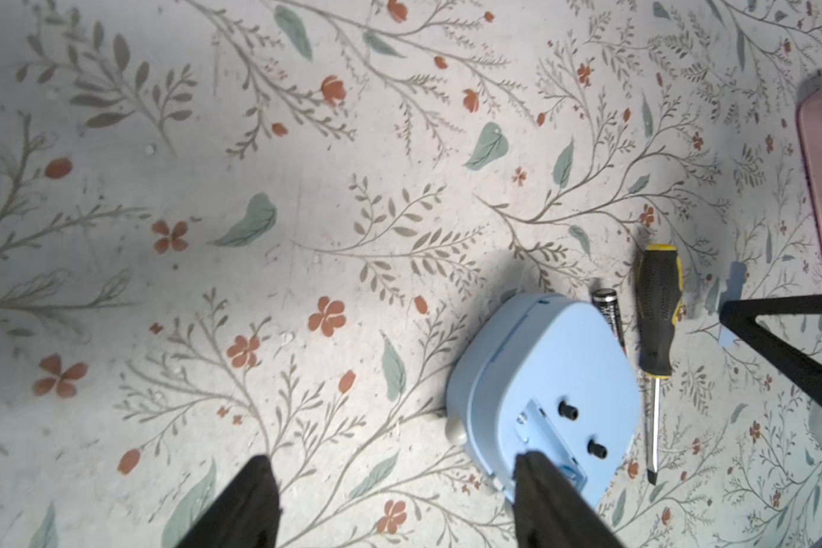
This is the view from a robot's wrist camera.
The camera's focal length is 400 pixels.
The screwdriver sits 235 mm from the gripper's fingertips.
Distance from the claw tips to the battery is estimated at 200 mm.
